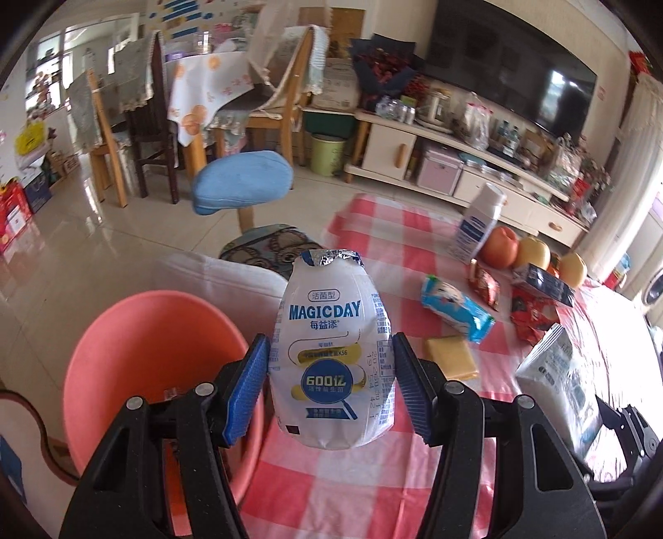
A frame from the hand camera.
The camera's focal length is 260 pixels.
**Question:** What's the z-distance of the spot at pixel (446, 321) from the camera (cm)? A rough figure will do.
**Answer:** about 29 cm

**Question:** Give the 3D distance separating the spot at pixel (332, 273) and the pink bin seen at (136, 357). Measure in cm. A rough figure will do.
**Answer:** about 26 cm

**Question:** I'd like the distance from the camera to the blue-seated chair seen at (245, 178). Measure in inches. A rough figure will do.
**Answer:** about 21 in

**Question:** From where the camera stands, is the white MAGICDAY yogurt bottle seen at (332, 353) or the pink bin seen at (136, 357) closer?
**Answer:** the white MAGICDAY yogurt bottle

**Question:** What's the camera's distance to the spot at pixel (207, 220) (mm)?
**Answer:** about 1089 mm

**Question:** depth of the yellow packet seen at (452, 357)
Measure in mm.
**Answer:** about 255 mm

